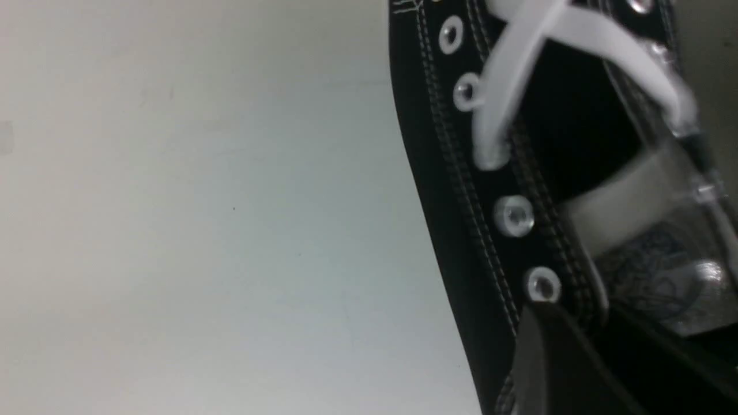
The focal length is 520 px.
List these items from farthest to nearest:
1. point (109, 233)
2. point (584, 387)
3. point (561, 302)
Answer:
point (109, 233) > point (561, 302) > point (584, 387)

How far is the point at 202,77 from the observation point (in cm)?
23.9

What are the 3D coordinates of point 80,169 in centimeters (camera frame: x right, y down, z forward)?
(-14.1, -2.2, 25.4)

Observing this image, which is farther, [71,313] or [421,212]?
[71,313]

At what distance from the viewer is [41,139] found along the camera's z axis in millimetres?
260

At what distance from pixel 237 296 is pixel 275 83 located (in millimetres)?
96

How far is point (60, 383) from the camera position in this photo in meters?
0.26

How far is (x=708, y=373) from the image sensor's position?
9.2 centimetres

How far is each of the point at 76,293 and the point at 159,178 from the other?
72mm

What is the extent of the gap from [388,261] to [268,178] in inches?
2.56

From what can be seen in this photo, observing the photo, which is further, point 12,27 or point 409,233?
point 12,27

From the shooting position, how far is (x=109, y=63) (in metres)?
0.25

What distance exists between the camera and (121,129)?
0.817 ft

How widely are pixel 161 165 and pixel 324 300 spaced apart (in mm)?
100

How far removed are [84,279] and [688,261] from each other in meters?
0.25

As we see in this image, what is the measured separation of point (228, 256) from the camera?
0.23 m

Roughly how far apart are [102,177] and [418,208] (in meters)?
0.15

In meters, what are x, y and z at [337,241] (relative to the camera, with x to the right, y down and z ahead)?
(-0.015, 0.012, 0.223)

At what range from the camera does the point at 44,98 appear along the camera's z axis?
260mm

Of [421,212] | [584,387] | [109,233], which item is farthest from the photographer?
[109,233]

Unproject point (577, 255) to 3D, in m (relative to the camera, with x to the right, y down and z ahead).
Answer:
(0.048, 0.010, 0.123)

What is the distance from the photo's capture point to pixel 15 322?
26.5 cm

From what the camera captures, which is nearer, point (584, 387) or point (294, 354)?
point (584, 387)
